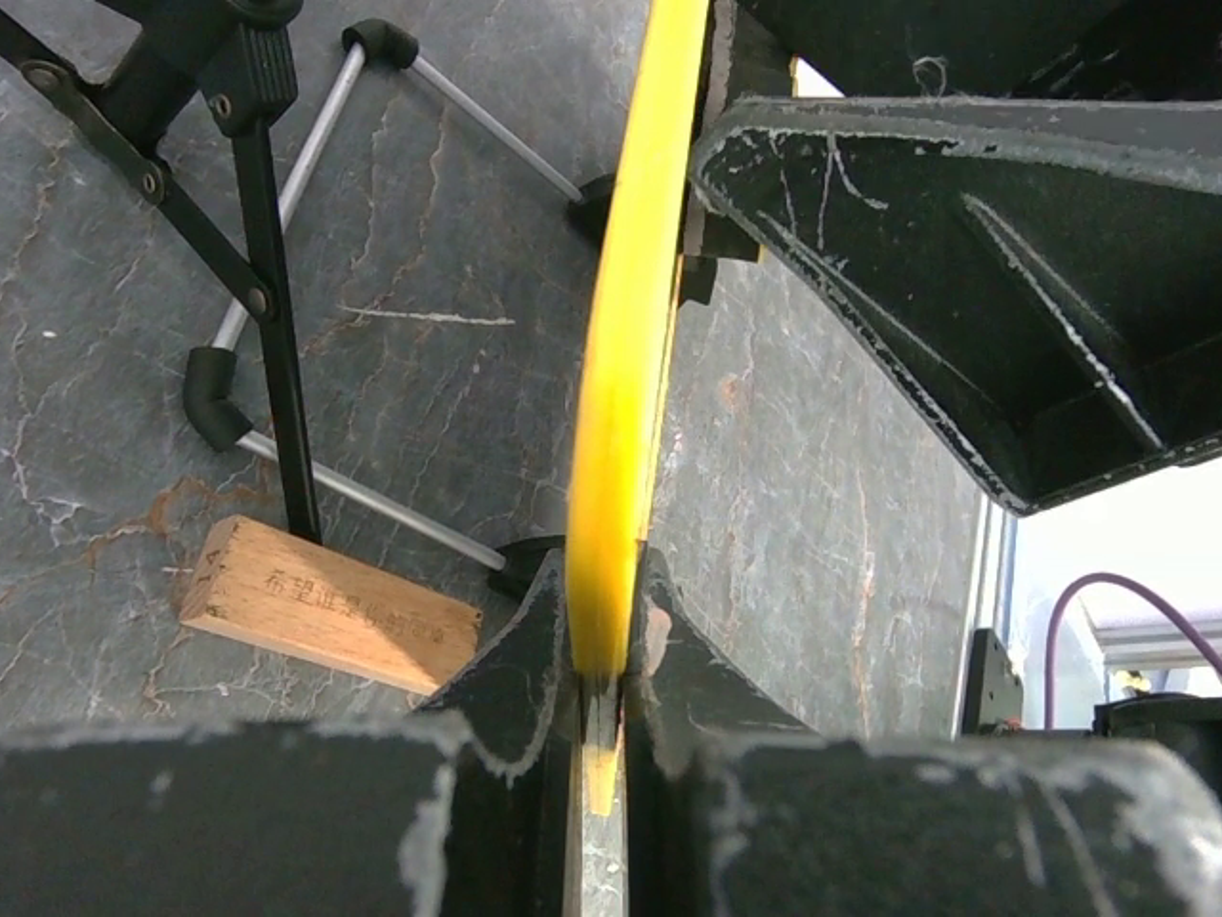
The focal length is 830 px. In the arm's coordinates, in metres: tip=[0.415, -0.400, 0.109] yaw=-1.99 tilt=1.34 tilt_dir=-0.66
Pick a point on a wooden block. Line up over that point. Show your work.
Wooden block: pixel (329, 602)
Spot straight below the gripper: (358, 621)
Offset right in the image ≈ -0.008 m
Offset up in the image ≈ 0.003 m
Image right, in the arm's axes = (cos(yaw), sin(yaw)) = (cos(-1.99), sin(-1.99)) = (-0.407, -0.913)
Image up, in the arm's axes = (-sin(yaw), cos(yaw)) = (0.913, -0.407)
Move = offset right × image right + offset up × image up = -0.008 × (-0.407, -0.913) + 0.003 × (0.913, -0.407) = (0.006, 0.006) m
Goal = tip + move = (0.415, -0.400) + (0.006, 0.006) = (0.421, -0.394) m
Length of the move = √(0.006² + 0.006²) = 0.008 m
Lined up before moving (within 0.02 m)? 0.008 < 0.02, so yes
